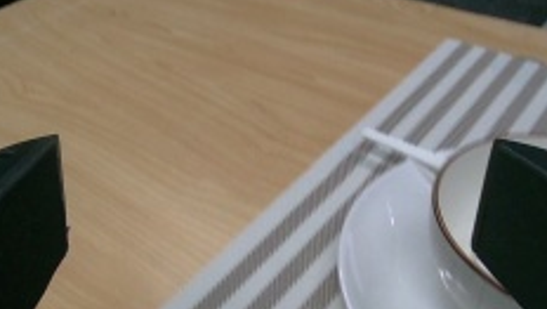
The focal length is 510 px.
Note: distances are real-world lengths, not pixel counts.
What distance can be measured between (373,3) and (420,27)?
0.230 feet

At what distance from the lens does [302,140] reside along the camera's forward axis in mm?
396

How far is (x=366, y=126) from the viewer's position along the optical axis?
407 millimetres

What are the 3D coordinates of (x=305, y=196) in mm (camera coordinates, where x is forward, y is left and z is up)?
(349, -20, -28)

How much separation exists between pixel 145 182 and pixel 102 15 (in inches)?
12.04

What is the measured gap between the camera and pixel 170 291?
11.55 inches

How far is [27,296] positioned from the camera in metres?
0.078

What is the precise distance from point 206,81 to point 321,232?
0.201 metres

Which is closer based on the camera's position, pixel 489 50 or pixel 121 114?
pixel 121 114

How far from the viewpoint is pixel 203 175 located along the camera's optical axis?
0.367 m

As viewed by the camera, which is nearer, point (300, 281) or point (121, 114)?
point (300, 281)

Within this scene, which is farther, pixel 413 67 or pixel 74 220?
pixel 413 67

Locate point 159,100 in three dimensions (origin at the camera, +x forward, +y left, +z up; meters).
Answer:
(0.441, 0.101, 0.048)

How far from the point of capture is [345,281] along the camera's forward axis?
27.5 centimetres

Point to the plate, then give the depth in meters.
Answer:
(404,296), 0.285 meters

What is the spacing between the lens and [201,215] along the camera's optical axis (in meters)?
0.338

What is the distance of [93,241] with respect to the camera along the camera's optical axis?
321 millimetres

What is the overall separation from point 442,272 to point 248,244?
0.118 m
